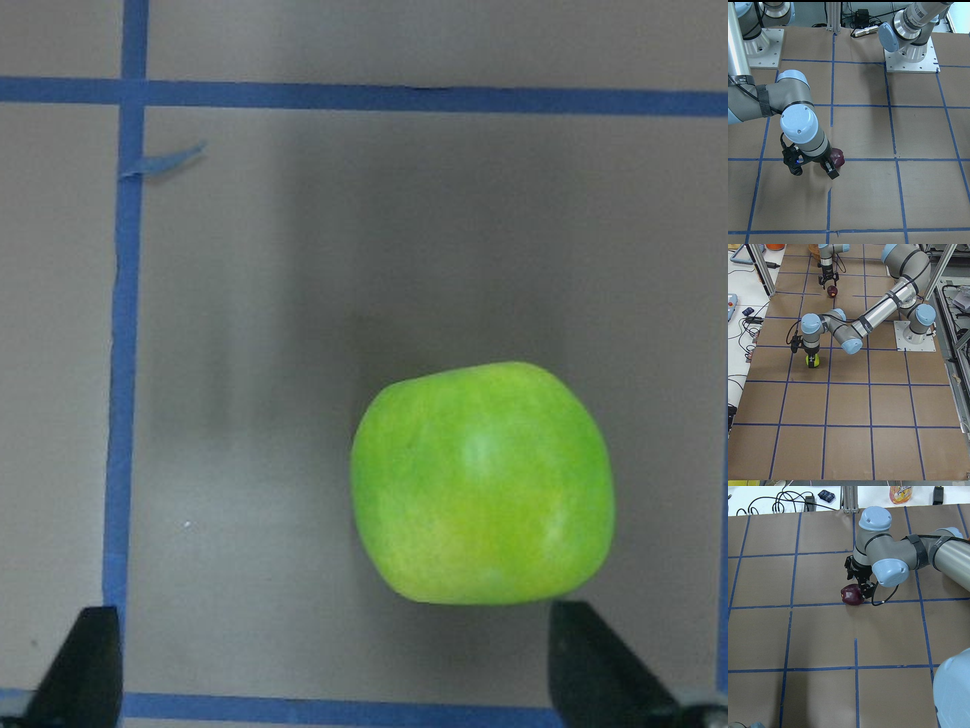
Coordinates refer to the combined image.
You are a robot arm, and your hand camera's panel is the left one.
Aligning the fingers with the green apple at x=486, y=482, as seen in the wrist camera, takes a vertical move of 2.1 cm up.
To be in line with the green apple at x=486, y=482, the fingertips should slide 4.6 cm right.
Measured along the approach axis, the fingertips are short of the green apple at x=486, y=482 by 3.9 cm.
